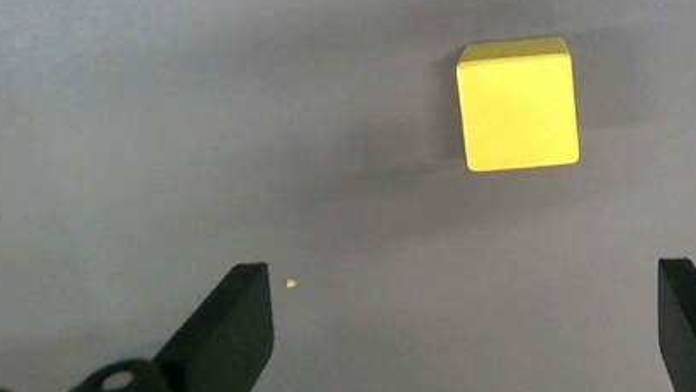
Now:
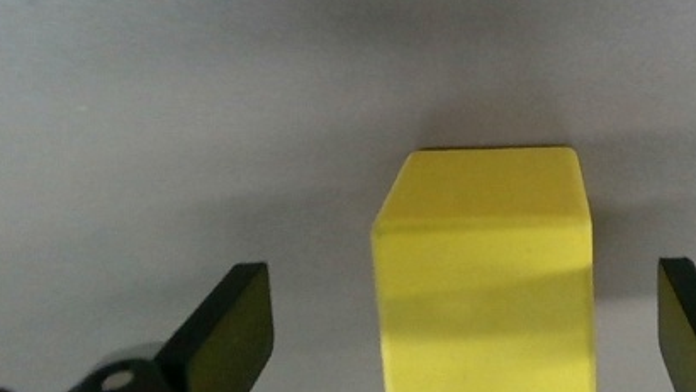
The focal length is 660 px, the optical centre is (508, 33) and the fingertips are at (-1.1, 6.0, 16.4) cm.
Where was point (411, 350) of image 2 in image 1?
[479, 133]
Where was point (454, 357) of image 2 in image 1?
[502, 134]
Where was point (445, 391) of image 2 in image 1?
[498, 154]
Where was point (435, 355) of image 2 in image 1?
[492, 134]
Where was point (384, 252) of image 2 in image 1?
[463, 77]
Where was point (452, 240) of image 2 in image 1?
[499, 69]
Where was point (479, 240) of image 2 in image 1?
[513, 68]
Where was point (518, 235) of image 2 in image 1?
[533, 64]
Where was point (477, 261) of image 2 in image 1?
[512, 79]
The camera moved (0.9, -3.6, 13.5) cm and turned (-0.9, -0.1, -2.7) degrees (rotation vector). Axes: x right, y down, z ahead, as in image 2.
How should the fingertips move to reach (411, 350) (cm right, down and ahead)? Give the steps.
Match in image 1: (479, 133)
Lens distortion: small
Without the rotation = (479, 133) rotated by (0.9, 0.1, 2.7) degrees = (476, 121)
Parallax in y = 121 - 350 = -229 px
Pixels from centre = 121 - 33 = 88 px
Depth = (focal length × move down - pixels from centre × move ahead) / parallax = (660 × (-3.6) - 88 × 13.5) / (-229) = (-2376 - 1188) / (-229) = -3564 / (-229) = 15.6 cm
Right of the camera = (x - centre x) × depth / focal length = (411 - 508) × 15.6 / 660 = -2.3 cm
Down from the camera = (y - centre y) × depth / focal length = (350 - 33) × 15.6 / 660 = 7.5 cm
Offset = (right, down, depth) - fingertips = (-2.3, 7.5, 15.6) - (-1.1, 6.0, 16.4) = (-1.2, 1.5, -0.8) cm
Between the fingers? maybe
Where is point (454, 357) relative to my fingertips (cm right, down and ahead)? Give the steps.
Match in image 1: (502, 134)
Lens distortion: small
Without the rotation = (502, 134) rotated by (0.9, 0.1, 2.7) degrees = (499, 123)
Parallax in y = 123 - 357 = -234 px
Pixels from centre = 123 - 33 = 90 px
Depth = (focal length × move down - pixels from centre × move ahead) / parallax = (660 × (-3.6) - 90 × 13.5) / (-234) = (-2376 - 1215) / (-234) = -3591 / (-234) = 15.3 cm
Right of the camera = (x - centre x) × depth / focal length = (454 - 508) × 15.3 / 660 = -1.3 cm
Down from the camera = (y - centre y) × depth / focal length = (357 - 33) × 15.3 / 660 = 7.5 cm
Offset = (right, down, depth) - fingertips = (-1.3, 7.5, 15.3) - (-1.1, 6.0, 16.4) = (-0.2, 1.5, -1.1) cm
Between the fingers? maybe
